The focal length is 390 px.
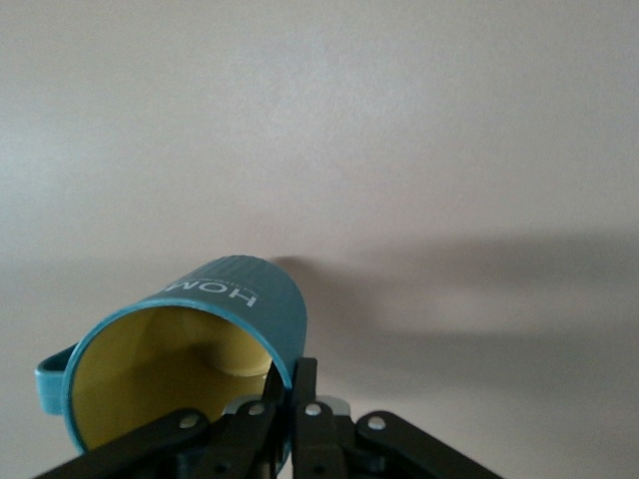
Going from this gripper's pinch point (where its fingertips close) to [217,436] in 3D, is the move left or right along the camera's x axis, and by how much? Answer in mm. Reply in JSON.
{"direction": "left", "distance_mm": 20}

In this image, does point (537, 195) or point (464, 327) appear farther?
point (464, 327)

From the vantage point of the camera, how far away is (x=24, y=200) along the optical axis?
0.307 metres

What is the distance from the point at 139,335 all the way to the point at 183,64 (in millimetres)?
183

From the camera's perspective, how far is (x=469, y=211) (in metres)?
0.228

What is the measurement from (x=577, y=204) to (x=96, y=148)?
321 millimetres

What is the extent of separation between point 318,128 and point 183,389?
167 mm

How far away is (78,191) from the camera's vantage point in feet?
0.962

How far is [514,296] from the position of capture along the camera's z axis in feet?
0.753

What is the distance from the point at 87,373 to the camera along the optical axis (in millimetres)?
136

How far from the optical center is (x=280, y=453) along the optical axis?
0.418 feet

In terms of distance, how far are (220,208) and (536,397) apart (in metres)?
0.237

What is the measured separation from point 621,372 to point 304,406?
20.8 centimetres

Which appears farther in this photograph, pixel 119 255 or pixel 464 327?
pixel 119 255

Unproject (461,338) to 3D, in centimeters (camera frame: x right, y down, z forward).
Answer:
(8.8, 6.1, 24.1)

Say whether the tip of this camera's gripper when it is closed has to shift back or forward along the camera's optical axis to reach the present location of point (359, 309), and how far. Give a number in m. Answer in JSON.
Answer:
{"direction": "forward", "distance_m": 0.090}

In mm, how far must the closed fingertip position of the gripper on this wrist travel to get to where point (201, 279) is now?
60

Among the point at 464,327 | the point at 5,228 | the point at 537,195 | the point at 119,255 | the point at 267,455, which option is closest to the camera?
the point at 267,455

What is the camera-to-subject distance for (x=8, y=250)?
0.319m

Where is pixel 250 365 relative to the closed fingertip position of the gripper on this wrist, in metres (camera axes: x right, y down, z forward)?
(-0.030, 0.012, 0.057)

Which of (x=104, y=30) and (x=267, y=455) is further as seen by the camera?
(x=104, y=30)

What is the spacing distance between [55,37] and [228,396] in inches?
11.03

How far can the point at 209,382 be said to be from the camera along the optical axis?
20.5 cm

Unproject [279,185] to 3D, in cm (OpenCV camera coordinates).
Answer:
(-2.8, -3.7, 25.4)

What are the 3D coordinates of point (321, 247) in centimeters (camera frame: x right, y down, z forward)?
(0.0, 0.5, 25.4)

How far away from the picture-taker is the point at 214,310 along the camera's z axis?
5.02 inches

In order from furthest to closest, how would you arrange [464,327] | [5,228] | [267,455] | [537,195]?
[5,228], [464,327], [537,195], [267,455]
